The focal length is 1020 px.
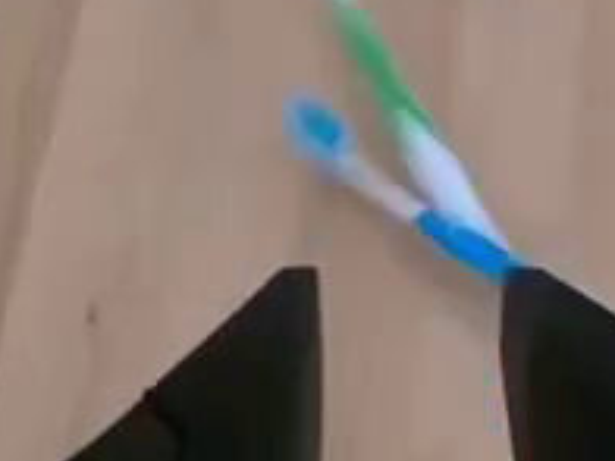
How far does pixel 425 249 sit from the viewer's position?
0.36 meters

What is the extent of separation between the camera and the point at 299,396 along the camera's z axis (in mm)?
81

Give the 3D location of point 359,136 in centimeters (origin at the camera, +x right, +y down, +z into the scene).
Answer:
(1.9, -3.5, 36.9)

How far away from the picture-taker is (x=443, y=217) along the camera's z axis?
0.36 m

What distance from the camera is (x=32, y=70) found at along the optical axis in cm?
37.5

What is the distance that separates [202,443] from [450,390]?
0.29 meters

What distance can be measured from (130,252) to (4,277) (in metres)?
0.04

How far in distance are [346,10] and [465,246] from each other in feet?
0.33

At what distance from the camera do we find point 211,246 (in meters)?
0.36

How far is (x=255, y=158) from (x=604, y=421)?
29.4cm

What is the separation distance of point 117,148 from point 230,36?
0.06 m

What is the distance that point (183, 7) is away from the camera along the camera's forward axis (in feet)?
1.25

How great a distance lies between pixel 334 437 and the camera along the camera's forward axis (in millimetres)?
347

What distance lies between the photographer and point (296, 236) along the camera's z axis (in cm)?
36.2

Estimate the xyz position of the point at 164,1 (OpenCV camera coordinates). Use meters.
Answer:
(-0.054, -0.087, 0.381)

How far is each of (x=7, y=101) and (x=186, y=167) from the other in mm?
71

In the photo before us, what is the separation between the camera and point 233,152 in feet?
1.21

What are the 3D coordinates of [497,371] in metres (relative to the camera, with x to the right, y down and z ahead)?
(0.065, 0.048, 0.352)
